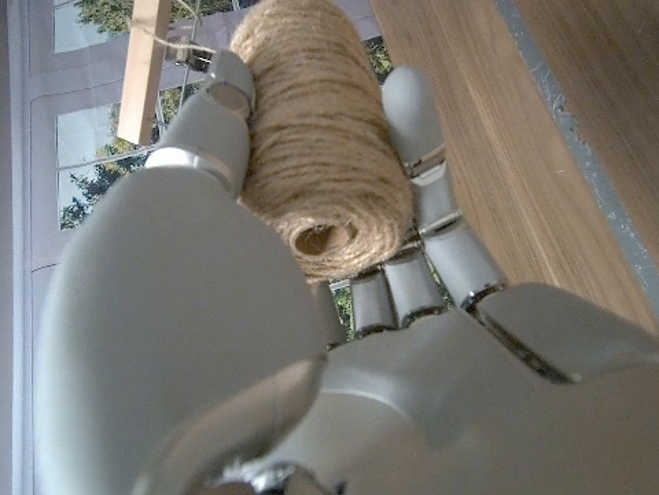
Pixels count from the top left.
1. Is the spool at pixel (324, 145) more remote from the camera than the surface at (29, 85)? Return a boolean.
False
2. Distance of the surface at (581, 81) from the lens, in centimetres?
28.4
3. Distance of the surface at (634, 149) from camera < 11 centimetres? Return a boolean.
False
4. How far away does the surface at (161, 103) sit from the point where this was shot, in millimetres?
609
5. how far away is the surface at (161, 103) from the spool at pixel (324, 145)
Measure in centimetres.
65.9
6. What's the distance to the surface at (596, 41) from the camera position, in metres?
0.264
